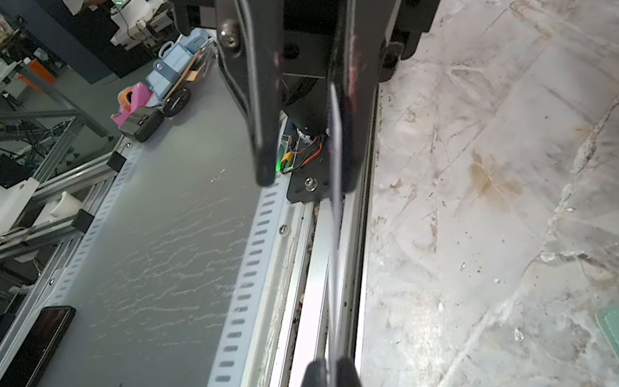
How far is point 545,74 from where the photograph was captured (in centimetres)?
34.7

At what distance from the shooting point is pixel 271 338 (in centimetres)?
37.0

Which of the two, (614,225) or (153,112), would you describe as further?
(153,112)

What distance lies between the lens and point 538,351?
0.252 metres

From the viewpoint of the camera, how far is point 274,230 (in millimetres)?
440

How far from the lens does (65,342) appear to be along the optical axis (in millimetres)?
557

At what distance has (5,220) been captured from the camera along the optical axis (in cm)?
86.1

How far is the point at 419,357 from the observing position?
0.960ft

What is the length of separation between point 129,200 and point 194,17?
0.564m

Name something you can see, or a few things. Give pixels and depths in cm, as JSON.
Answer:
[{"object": "mint-green card holder", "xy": [612, 323], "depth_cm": 23.2}]

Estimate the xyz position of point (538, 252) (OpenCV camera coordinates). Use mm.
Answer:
(154, 36, 279)

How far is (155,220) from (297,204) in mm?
251

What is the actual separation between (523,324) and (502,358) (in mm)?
23

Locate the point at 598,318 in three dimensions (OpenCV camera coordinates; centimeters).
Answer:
(16.3, 6.4, 23.7)

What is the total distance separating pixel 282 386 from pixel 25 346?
1.370 ft

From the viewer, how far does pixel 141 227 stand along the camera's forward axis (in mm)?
605

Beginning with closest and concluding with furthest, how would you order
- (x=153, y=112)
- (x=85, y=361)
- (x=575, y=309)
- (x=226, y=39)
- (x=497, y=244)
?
(x=226, y=39)
(x=575, y=309)
(x=497, y=244)
(x=85, y=361)
(x=153, y=112)

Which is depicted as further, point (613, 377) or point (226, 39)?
point (613, 377)
